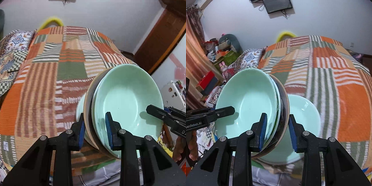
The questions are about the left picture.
<question>How much further from the lens than the brown-rimmed bowl located at (x=88, y=114) is the plate located at (x=79, y=108) in meters? Return JSON.</question>
<answer>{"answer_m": 0.114}</answer>
<question>How much further from the lens than the spot at (x=118, y=97) is the spot at (x=49, y=102) in meters? Return JSON.</question>
<answer>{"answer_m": 0.073}</answer>
<question>How much further from the lens than the mint-green bowl located at (x=126, y=100) is the spot at (x=53, y=73) in meters? Return JSON.</question>
<answer>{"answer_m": 0.135}</answer>
<question>How much further from the lens than the spot at (x=125, y=90) is the spot at (x=93, y=53) in meters? Return JSON.</question>
<answer>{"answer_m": 0.252}</answer>
<question>Estimate depth: the spot at (x=114, y=99). I need it in meters. Return JSON.</question>
<answer>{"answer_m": 0.148}</answer>
